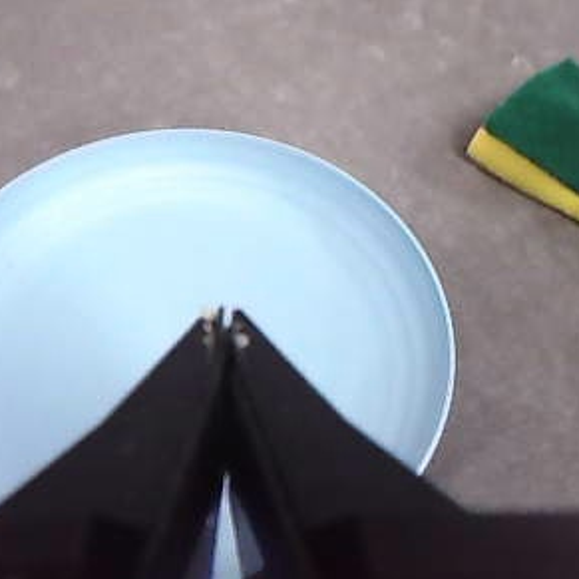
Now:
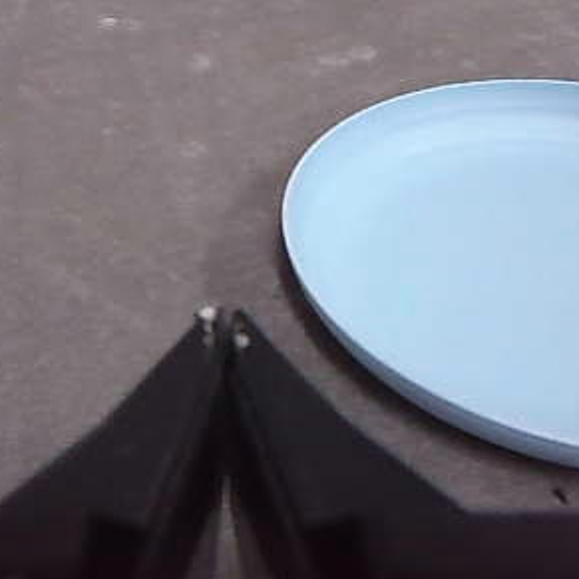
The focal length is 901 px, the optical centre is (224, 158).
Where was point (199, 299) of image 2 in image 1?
out of view
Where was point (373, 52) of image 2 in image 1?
[16, 75]
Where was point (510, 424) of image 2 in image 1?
hidden
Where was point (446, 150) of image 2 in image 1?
[78, 217]
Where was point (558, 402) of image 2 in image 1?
hidden
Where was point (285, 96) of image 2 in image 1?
out of view
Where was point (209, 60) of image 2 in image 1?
out of view
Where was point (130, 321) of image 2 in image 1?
out of view
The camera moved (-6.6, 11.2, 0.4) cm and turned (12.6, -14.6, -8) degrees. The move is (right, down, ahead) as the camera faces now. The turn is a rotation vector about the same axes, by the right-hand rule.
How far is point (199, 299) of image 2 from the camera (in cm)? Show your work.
Match in image 1: out of view, so can't triangulate
Depth ≈ 31.3 cm
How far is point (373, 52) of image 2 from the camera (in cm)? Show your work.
Match in image 1: (16, 75)
Lens distortion: small
With the camera's turn undone = (16, 75) rotated by (-12.6, 14.6, 8) degrees = (249, 262)
Shift in y = 262 - 52 = 210 px
Pixels from centre = 262 - 158 = 104 px
Depth = (focal length · move down - pixels from centre · move ahead) / shift = (901 · 11.2 - 104 · 0.4) / 210 = (10091.2 - 41.6) / 210 = 10049.6 / 210 = 47.9 cm
